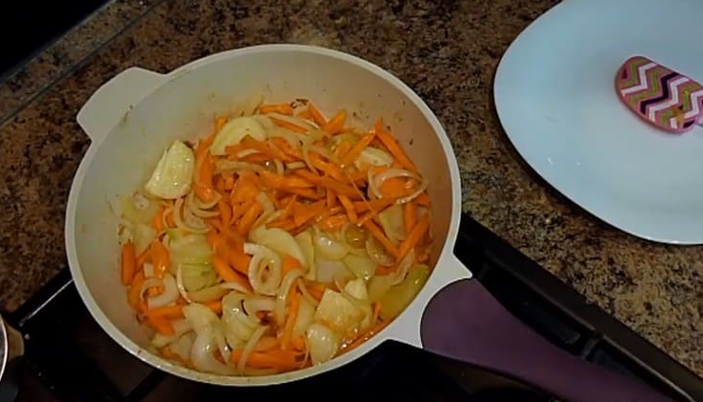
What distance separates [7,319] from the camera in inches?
28.7

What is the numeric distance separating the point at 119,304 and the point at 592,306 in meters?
0.38

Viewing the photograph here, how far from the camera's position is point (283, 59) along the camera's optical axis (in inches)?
31.7

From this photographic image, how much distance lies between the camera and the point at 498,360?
2.03 feet

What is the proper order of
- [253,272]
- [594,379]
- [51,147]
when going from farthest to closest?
[51,147]
[253,272]
[594,379]

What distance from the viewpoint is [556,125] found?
0.83m

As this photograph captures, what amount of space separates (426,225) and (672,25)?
35cm

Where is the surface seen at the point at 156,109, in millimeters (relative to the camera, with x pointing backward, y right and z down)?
(-791, -170, -80)

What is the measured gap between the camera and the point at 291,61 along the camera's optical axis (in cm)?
81

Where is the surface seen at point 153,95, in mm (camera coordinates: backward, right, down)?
(-778, -169, -90)

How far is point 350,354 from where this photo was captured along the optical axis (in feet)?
2.03

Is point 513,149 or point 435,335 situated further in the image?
point 513,149

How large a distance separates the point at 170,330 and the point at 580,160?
1.26 feet

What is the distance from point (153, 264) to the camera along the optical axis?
76 centimetres

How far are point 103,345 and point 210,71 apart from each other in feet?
0.82

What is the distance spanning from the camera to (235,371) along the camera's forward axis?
69 cm

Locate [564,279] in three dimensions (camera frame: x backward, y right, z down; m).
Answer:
(-0.75, 0.18, 0.07)

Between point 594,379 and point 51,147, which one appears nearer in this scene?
point 594,379

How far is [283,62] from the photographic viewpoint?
809 millimetres

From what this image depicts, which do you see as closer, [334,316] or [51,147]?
[334,316]

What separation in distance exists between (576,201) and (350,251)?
0.20 metres

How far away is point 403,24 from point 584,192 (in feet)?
0.86

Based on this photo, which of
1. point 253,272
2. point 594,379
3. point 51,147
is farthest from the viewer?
point 51,147
